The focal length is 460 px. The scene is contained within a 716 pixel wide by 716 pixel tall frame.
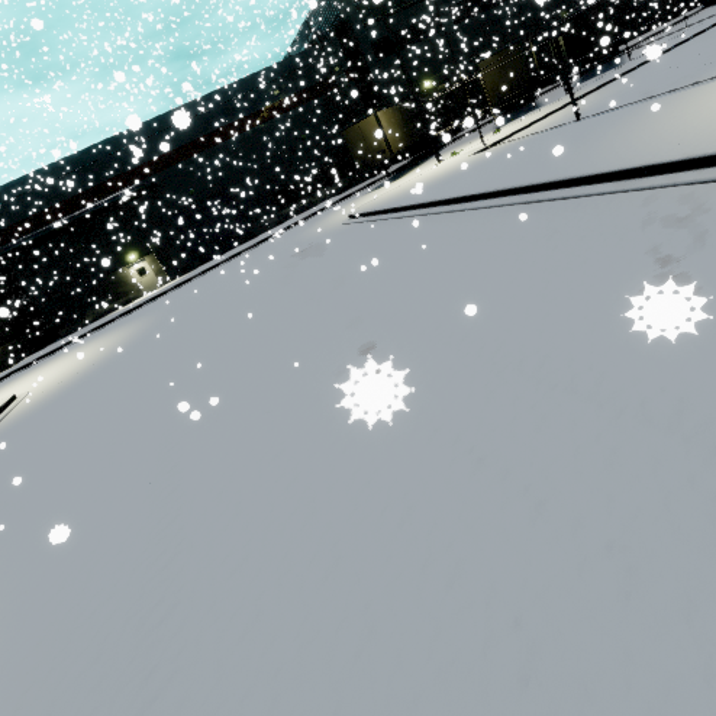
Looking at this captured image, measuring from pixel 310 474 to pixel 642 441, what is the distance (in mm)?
2729

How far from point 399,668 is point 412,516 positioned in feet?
3.38

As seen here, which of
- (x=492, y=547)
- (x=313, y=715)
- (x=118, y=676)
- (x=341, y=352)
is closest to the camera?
(x=313, y=715)

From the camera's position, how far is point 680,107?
990 centimetres

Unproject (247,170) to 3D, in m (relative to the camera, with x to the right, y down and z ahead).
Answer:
(-8.89, -15.02, 35.78)

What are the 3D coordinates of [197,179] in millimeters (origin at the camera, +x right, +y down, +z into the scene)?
(-12525, -13997, 34858)

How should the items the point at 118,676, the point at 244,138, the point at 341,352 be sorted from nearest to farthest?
the point at 118,676 < the point at 341,352 < the point at 244,138

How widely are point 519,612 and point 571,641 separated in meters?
0.28

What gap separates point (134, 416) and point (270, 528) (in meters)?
5.92

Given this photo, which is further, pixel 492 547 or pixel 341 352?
pixel 341 352

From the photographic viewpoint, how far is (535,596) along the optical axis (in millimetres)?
2580

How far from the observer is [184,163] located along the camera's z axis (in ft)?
112

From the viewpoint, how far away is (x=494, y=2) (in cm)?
3963

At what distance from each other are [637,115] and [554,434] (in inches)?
452

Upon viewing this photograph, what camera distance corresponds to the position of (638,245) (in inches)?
223

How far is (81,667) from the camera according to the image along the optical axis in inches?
140

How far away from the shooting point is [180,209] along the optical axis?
3489 cm

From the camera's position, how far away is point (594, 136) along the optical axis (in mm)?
11243

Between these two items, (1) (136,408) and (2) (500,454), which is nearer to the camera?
(2) (500,454)

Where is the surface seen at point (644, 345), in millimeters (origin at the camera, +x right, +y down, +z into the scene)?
(2380, -116, 3971)

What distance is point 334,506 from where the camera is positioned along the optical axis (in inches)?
155

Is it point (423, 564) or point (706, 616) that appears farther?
point (423, 564)

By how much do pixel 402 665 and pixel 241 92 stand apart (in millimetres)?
39769
